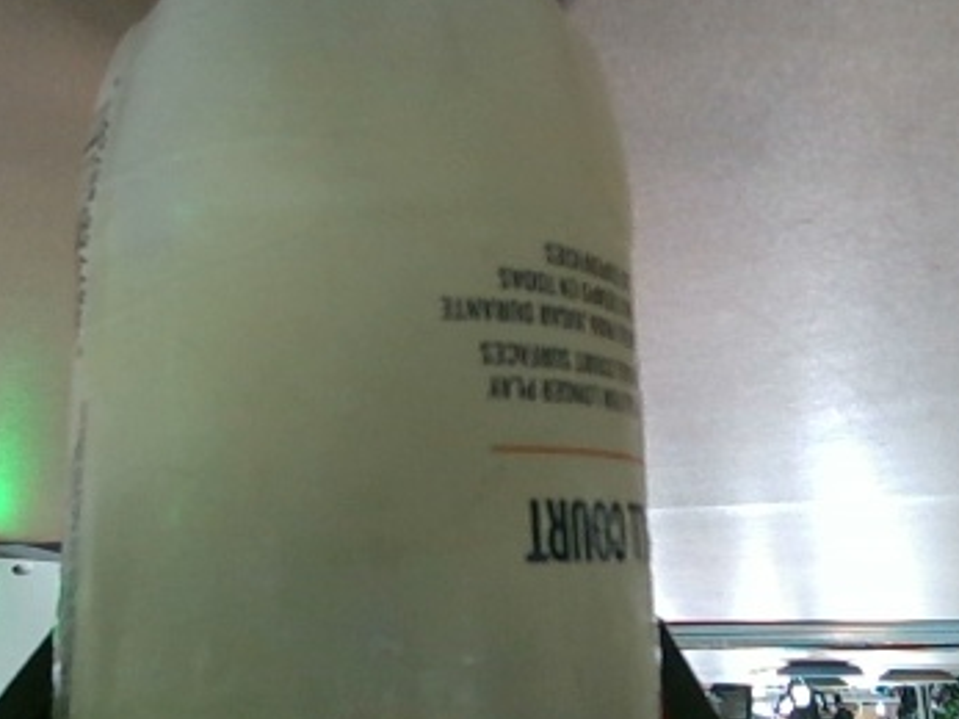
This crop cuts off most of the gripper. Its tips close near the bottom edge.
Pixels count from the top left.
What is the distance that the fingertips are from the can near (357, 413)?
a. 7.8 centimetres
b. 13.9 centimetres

a

